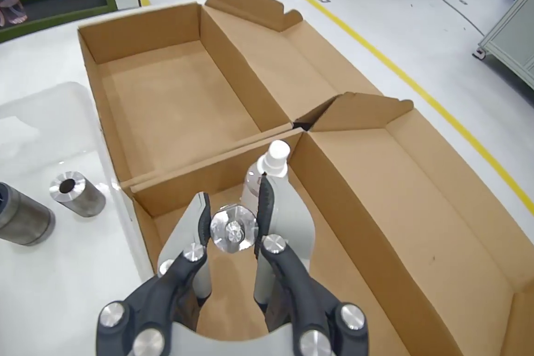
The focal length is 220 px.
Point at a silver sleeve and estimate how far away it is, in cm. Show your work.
Pixel: (76, 194)
Edges: (56, 176), (98, 214)
Size in the image = √((98 - 56)² + (214 - 176)²) = 57 px
Actual size ≈ 6.2 cm
Depth = focal length × actual size / size in the image = 220 × 6.2 / 57 = 23.9 cm
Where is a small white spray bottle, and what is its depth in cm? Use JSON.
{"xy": [276, 154], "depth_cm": 16.5}
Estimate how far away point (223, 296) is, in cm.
24.7
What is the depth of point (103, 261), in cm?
25.9
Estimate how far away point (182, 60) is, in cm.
41.4
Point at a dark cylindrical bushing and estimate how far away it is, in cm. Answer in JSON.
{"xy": [8, 218], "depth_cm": 21.2}
